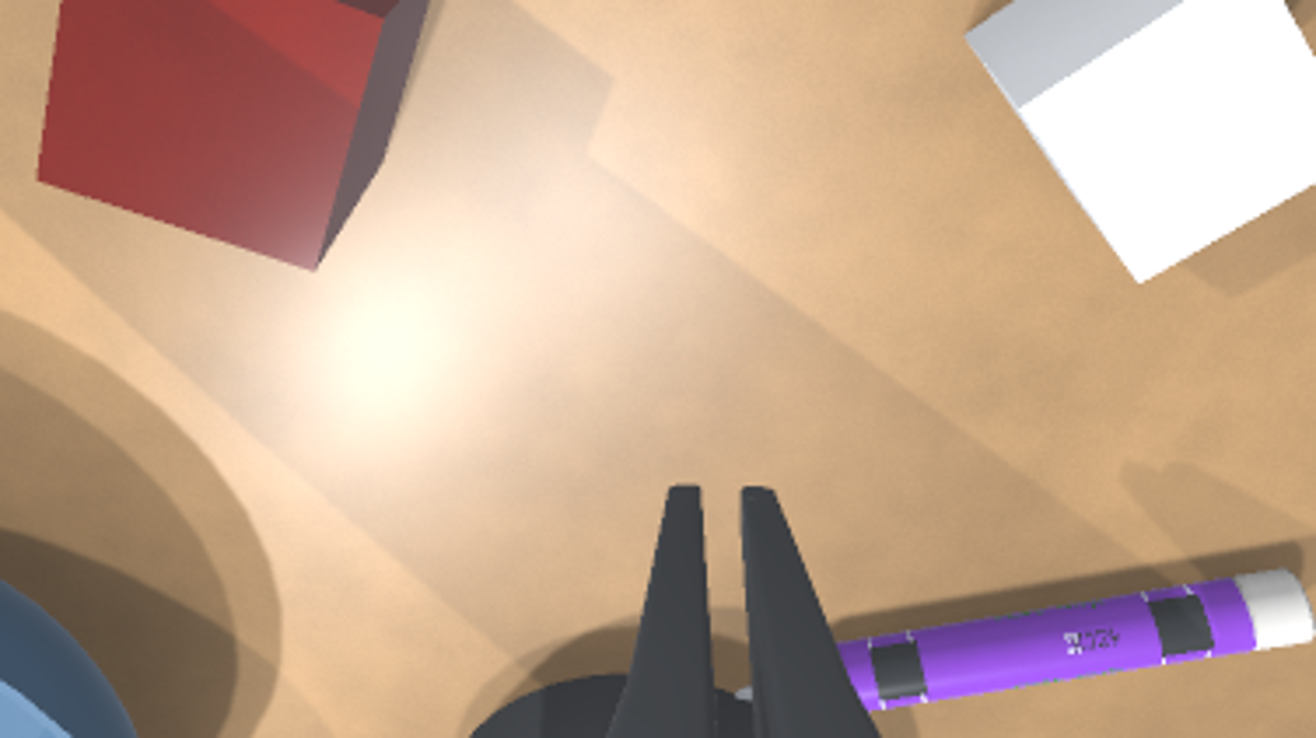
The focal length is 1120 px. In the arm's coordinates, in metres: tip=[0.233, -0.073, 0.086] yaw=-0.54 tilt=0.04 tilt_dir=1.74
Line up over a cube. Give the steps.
Cube: pixel (1167, 89)
Where the gripper would land: (706, 134)
Gap right in the picture ≈ 0.075 m
Gap up in the picture ≈ 0.027 m
Picture right, in the arm's axes = (cos(yaw), sin(yaw)) = (cos(-0.54), sin(-0.54)) = (0.858, -0.514)
Picture up, in the arm's axes = (-sin(yaw), cos(yaw)) = (0.514, 0.858)
Move = gap right * picture right + gap up * picture up = 0.075 * (0.858, -0.514) + 0.027 * (0.514, 0.858) = (0.078, -0.015) m
Goal = tip + move = (0.233, -0.073) + (0.078, -0.015) = (0.311, -0.088) m
Distance to move = sqrt(0.078^2 + (-0.015)^2) = 0.079 m
Lined up already (within 0.02 m)? 0.079 >= 0.02, so no
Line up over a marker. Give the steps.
Marker: pixel (1079, 641)
Where the gripper would land: (706, 134)
Gap right in the picture ≈ 0.099 m
Gap up in the picture ≈ -0.126 m
Picture right, in the arm's axes = (cos(yaw), sin(yaw)) = (cos(-0.54), sin(-0.54)) = (0.858, -0.514)
Picture up, in the arm's axes = (-sin(yaw), cos(yaw)) = (0.514, 0.858)
Move = gap right * picture right + gap up * picture up = 0.099 * (0.858, -0.514) + (-0.126) * (0.514, 0.858) = (0.020, -0.159) m
Goal = tip + move = (0.233, -0.073) + (0.020, -0.159) = (0.253, -0.232) m
Distance to move = sqrt(0.020^2 + (-0.159)^2) = 0.160 m
Lined up already (within 0.02 m)? 0.160 >= 0.02, so no
